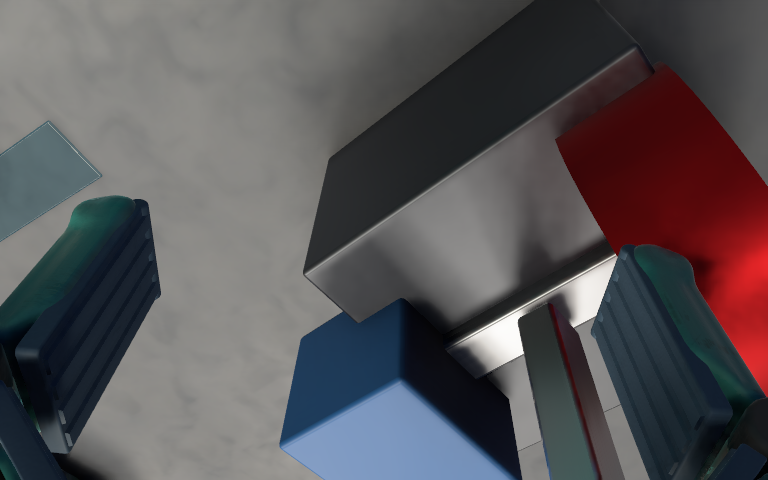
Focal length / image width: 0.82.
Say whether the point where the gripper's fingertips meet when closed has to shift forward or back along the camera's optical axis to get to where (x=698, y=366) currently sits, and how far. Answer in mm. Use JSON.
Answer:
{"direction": "back", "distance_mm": 35}

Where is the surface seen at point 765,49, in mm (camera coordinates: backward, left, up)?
(-263, -158, 79)

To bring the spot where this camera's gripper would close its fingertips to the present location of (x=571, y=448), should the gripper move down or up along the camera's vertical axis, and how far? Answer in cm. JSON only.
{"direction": "down", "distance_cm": 4.9}

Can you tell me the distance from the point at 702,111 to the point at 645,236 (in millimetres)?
34

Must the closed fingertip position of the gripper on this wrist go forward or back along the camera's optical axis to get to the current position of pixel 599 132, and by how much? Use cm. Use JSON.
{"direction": "forward", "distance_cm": 3.9}

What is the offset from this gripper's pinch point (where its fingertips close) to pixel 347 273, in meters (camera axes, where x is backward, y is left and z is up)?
(-0.086, 0.012, -0.006)

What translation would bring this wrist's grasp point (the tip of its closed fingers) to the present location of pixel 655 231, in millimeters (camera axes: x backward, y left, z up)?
(-18, -67, 8)

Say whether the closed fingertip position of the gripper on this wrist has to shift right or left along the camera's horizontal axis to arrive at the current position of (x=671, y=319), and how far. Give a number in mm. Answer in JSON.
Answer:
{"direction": "right", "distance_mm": 51}

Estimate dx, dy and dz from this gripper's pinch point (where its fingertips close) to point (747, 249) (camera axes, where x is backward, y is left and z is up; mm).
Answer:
(-9, -84, 3)

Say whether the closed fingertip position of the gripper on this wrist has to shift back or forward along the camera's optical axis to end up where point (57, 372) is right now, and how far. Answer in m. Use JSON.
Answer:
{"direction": "back", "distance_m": 0.038}

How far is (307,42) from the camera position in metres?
0.267

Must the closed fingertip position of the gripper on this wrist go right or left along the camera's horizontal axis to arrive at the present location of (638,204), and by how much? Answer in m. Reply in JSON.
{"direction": "right", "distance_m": 0.064}

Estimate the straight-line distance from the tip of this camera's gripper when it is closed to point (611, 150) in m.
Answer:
0.075

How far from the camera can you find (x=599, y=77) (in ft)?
0.590

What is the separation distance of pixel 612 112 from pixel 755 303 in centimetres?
6.3

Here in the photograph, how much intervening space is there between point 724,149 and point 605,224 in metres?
0.032

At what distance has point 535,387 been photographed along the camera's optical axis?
0.190m

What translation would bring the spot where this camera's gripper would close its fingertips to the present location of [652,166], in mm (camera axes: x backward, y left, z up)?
(-22, -68, 24)

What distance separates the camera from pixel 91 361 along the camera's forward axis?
0.356ft

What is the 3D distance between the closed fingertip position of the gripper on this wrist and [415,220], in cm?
7.5
